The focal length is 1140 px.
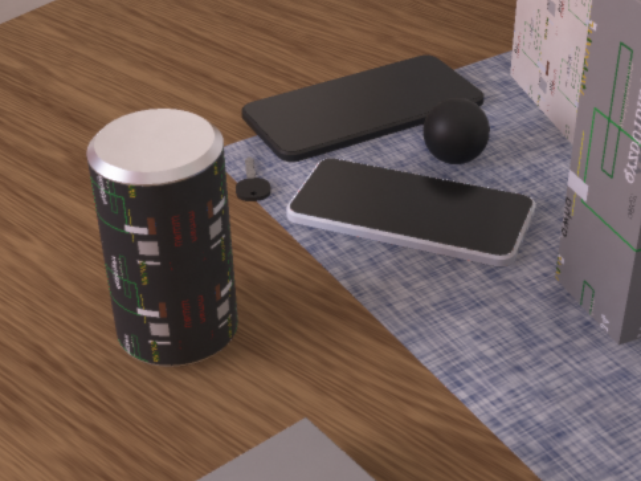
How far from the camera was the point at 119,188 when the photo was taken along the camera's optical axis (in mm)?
526

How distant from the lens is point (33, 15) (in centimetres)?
94.2

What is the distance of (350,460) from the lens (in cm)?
50.5

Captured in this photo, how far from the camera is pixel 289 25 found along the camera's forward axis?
915mm

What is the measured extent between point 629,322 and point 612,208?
0.208ft

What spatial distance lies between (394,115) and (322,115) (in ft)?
0.161

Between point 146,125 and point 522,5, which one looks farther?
point 522,5

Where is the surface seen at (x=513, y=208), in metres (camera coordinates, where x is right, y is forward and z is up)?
(0.116, 0.689, 0.019)

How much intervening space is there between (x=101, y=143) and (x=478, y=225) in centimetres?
24.2

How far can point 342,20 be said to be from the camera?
92.0 centimetres

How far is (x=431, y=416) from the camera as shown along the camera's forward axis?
1.846 feet

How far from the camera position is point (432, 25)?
90.9 cm

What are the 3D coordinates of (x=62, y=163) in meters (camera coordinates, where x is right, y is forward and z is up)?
(-0.172, 0.756, 0.051)

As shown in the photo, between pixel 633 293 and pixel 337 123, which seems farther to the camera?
pixel 337 123

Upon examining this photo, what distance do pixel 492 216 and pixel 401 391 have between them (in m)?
0.152

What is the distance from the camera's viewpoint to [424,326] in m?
0.616

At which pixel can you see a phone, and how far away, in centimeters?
(355, 107), 79.0 centimeters

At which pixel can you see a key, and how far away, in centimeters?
(252, 184), 72.5 centimeters
